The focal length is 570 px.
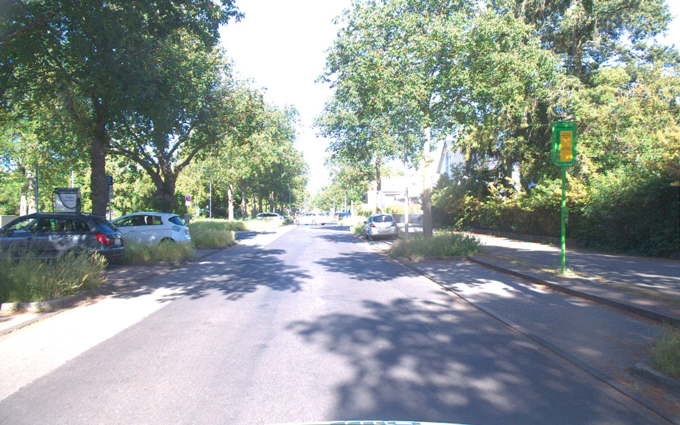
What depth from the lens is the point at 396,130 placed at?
37.9 meters

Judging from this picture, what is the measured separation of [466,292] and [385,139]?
25.5 metres

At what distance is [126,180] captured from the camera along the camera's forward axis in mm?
49367

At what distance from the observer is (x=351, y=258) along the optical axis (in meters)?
19.3

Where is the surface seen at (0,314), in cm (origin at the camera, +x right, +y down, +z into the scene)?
(-549, 160, 910)

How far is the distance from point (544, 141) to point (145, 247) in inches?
917

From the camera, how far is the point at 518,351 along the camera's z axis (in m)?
6.62

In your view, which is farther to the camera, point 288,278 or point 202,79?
point 202,79

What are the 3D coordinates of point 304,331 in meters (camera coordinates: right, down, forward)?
(-0.53, 1.51, 7.38)

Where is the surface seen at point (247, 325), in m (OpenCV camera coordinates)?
(-1.34, 1.51, 7.80)

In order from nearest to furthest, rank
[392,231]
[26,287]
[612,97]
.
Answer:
[26,287]
[612,97]
[392,231]

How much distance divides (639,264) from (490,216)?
59.8 ft

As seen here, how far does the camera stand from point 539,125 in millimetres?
27649

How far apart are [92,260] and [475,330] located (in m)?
7.51

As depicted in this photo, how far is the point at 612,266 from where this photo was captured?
13839 mm

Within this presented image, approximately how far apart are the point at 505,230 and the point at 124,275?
21.0 meters

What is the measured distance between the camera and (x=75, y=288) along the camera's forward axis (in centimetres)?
1014

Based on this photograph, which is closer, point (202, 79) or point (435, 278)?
point (435, 278)

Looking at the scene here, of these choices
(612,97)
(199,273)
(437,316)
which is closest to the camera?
(437,316)

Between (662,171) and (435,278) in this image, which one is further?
(662,171)

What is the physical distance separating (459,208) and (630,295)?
95.2 feet

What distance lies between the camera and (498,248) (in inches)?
823

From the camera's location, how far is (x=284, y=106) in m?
58.0
